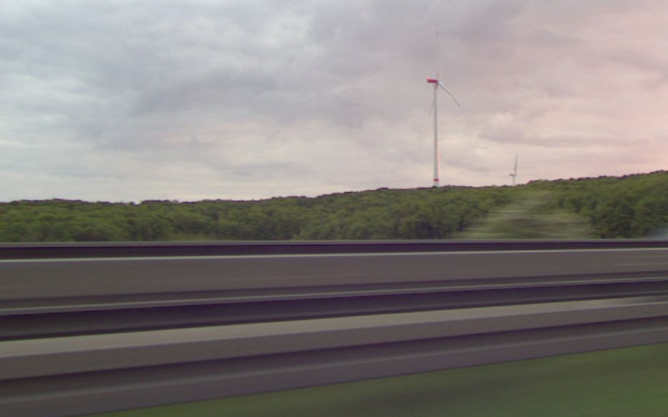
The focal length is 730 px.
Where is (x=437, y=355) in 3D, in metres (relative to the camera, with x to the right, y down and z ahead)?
(0.65, 0.88, 4.53)

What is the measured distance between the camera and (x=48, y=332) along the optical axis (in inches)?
213

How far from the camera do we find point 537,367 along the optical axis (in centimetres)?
572

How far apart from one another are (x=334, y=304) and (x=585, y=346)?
2.23 meters

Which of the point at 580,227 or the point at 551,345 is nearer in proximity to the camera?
the point at 551,345

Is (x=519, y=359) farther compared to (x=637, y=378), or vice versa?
(x=637, y=378)

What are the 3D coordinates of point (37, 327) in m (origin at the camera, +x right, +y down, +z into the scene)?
(-2.16, 0.84, 5.46)

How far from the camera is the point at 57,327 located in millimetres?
5521

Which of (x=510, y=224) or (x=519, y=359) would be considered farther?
(x=510, y=224)

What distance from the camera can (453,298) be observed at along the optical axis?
7.13 m

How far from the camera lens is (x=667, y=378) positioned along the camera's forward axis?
599 cm

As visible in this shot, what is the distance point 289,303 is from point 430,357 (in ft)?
7.12

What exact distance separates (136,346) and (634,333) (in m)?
5.56

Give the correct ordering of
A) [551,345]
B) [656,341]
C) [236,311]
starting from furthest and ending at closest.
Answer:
[236,311] → [656,341] → [551,345]

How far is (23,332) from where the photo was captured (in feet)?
17.6

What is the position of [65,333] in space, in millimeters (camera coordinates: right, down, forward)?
(-2000, 900, 5567)

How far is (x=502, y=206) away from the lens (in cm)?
3002

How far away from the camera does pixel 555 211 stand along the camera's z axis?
28.7 m

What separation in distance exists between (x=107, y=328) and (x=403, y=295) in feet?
9.11

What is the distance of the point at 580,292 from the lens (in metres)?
8.32

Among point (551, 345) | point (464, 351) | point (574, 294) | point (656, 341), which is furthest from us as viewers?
point (574, 294)

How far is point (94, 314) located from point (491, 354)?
307 centimetres

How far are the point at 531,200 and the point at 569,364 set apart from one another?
83.1 ft
